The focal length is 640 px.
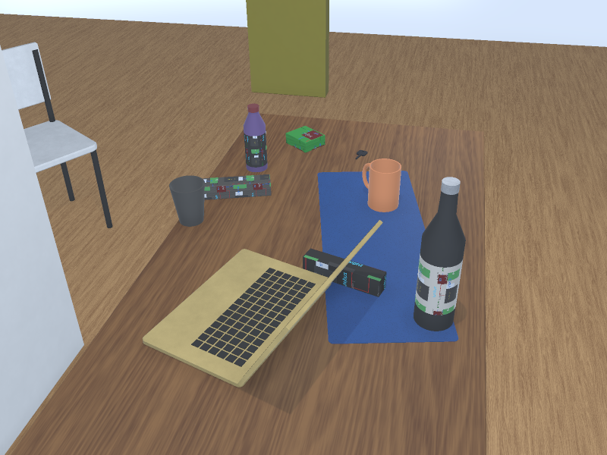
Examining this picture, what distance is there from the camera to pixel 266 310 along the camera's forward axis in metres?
1.237

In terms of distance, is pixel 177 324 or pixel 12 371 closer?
pixel 177 324

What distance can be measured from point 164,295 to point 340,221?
0.456 meters

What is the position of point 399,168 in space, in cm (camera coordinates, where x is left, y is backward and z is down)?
(-22.9, -153.0, -14.0)

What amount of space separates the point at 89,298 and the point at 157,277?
61.10 inches

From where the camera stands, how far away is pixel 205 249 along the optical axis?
143.3cm

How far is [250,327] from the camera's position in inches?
47.11

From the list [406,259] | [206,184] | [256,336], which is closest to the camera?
[256,336]

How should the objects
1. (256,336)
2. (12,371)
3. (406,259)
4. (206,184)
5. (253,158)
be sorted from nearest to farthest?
1. (256,336)
2. (406,259)
3. (206,184)
4. (253,158)
5. (12,371)

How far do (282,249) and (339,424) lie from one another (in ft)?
1.611

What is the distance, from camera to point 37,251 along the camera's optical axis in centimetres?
214.9

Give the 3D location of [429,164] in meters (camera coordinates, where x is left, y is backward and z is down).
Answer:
(-0.343, -1.749, -0.173)

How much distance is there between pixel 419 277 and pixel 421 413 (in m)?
0.245

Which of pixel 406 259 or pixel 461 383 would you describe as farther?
pixel 406 259

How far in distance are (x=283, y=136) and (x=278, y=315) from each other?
31.78 inches

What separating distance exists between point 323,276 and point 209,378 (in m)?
0.336

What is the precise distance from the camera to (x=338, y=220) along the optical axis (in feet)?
4.992

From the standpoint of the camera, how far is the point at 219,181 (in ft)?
5.274

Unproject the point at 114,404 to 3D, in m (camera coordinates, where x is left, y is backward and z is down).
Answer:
(0.314, -1.067, 0.295)

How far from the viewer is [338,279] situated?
1.314 metres

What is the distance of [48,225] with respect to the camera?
219.6 centimetres

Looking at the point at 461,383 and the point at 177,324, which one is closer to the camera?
the point at 461,383

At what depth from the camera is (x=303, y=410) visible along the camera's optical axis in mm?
1050
